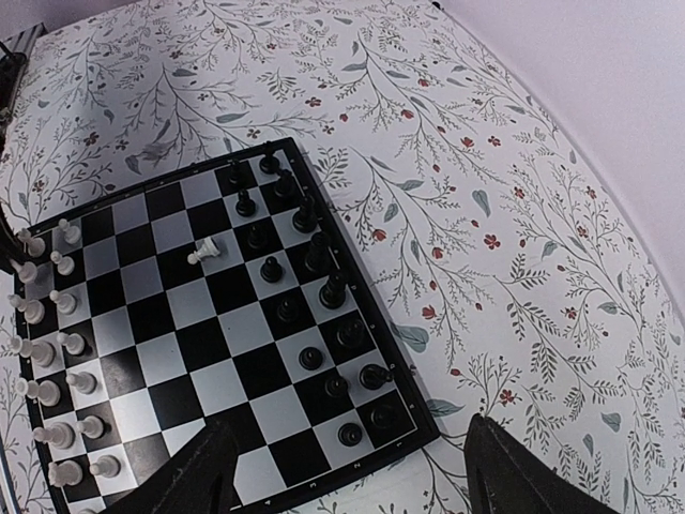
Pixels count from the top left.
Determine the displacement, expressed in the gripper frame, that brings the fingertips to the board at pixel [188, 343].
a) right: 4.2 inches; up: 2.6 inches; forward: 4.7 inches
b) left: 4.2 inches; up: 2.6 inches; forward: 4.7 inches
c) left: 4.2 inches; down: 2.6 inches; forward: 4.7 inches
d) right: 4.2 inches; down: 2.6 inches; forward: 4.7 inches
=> c
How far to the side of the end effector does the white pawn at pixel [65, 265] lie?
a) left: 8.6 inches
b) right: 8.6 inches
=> a
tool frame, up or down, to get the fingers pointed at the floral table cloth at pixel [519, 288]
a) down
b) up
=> a
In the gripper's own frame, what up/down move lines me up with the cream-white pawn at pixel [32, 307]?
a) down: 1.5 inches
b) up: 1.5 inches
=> a
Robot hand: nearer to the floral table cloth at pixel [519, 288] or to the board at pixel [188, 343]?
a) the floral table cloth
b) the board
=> b
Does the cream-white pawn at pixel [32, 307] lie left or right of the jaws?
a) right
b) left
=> b
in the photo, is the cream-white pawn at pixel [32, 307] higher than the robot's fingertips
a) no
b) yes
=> b
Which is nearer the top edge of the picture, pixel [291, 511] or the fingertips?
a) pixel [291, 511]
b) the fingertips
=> b
